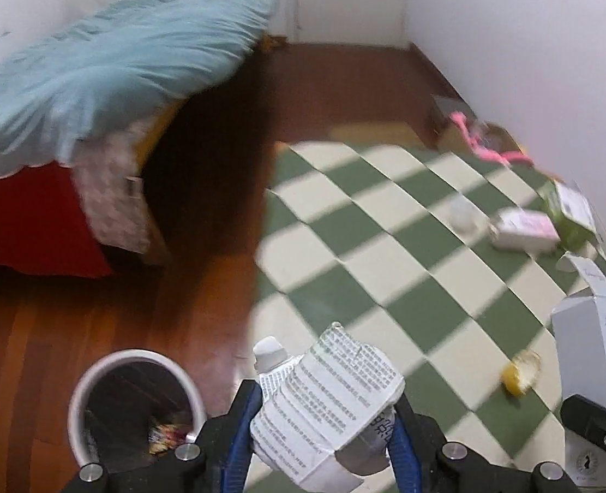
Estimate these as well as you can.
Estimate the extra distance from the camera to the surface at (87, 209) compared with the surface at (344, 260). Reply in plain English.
The gap is 25.6 cm.
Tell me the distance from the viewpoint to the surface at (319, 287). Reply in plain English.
The surface at (319, 287) sits about 35.7 cm away.
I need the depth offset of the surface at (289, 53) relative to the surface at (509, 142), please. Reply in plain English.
My estimate is 99.3 cm.
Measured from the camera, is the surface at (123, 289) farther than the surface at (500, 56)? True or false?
False.
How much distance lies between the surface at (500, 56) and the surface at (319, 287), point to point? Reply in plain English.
They're about 136.3 cm apart.
